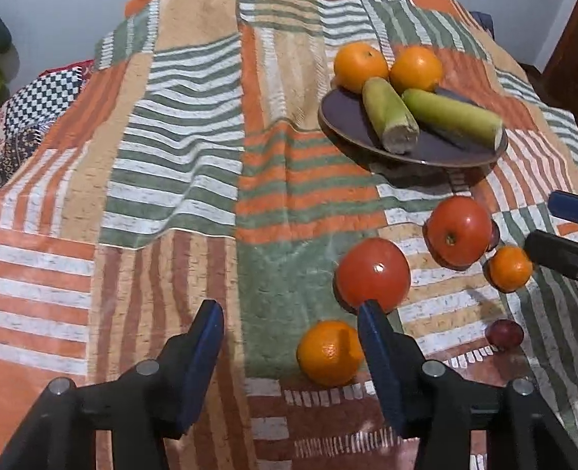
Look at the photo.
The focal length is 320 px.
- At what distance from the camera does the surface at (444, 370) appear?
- Depth: 0.074 m.
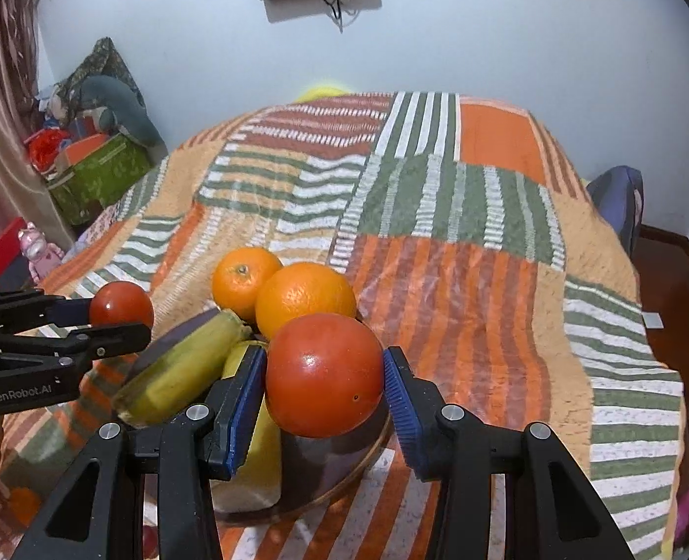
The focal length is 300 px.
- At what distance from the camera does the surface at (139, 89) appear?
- Depth: 1.011 m.
